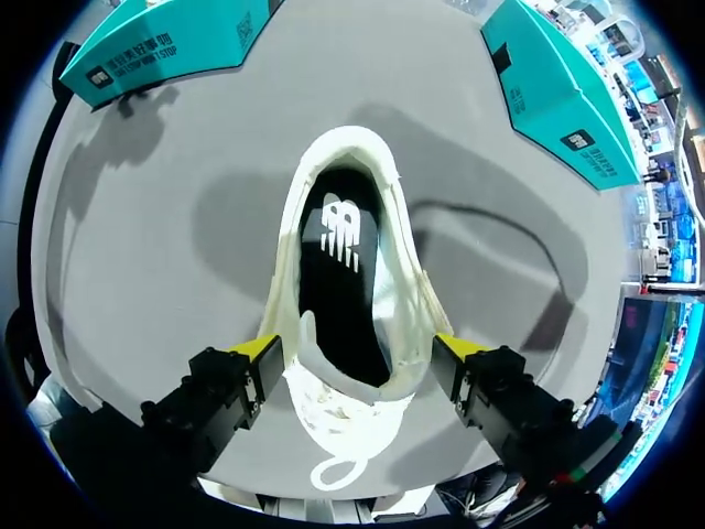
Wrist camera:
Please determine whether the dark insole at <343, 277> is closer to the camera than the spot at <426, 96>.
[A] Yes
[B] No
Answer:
A
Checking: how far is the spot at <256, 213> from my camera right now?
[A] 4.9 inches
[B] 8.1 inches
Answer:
B
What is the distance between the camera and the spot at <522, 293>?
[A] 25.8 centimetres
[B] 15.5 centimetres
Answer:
A
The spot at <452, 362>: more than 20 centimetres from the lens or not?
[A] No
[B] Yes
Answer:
A
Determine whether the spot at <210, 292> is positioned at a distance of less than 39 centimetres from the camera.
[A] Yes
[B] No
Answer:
A
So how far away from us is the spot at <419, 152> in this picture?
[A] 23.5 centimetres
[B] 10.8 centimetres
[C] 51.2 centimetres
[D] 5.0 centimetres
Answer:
A
